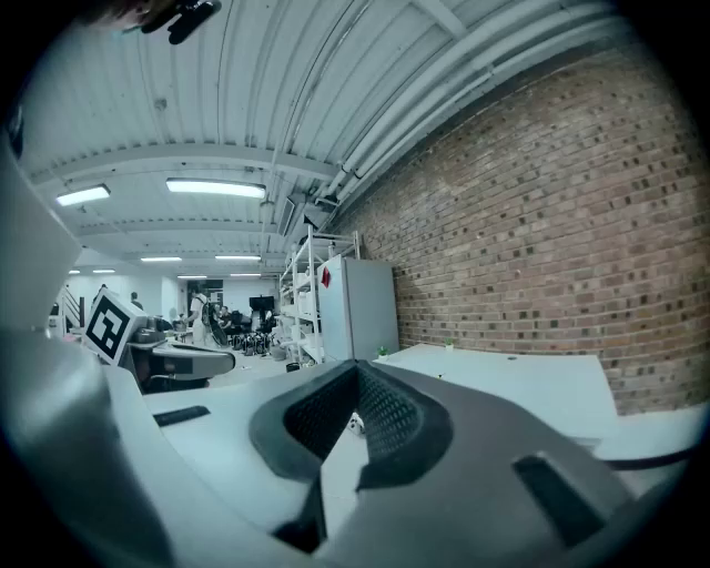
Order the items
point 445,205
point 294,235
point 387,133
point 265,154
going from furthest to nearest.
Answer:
1. point 294,235
2. point 265,154
3. point 387,133
4. point 445,205

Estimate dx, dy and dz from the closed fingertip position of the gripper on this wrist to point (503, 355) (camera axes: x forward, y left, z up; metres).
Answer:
(0.650, -0.872, -0.385)

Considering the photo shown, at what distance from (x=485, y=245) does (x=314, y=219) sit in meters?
2.44

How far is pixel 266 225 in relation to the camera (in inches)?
124.36

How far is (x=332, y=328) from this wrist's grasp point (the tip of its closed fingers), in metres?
1.31

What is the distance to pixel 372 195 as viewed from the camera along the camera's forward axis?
1858 millimetres

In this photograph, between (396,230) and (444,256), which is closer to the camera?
(444,256)

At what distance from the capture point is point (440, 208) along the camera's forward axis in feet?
3.73

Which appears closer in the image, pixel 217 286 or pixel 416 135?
pixel 416 135

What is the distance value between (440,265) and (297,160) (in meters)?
1.92

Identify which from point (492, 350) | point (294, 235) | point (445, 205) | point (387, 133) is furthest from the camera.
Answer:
point (294, 235)

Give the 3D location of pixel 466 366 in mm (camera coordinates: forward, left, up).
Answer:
(758, -596, -462)

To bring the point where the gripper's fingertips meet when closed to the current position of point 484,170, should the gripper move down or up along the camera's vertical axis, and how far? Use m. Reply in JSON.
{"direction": "up", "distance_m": 0.781}

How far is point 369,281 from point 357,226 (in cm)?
104.8

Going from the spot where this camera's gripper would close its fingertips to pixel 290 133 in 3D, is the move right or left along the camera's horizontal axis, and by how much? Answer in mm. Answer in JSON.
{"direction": "left", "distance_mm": 691}

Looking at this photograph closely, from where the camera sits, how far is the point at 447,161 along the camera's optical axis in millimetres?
1038

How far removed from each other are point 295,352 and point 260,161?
8.709ft

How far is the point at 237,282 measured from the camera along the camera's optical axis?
402.1 centimetres

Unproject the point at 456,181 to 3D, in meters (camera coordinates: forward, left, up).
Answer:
(1.004, -0.722, 0.723)

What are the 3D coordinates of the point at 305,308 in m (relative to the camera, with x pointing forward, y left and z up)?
(2.029, 0.633, -0.344)

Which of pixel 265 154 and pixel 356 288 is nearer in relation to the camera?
pixel 356 288

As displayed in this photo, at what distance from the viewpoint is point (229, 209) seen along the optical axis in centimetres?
245.6

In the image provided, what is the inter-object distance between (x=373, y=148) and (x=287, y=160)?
38.06 inches

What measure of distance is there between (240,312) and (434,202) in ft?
15.95

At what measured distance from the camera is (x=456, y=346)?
1.05 metres

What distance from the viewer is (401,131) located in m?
1.10

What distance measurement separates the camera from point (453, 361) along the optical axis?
0.87 metres
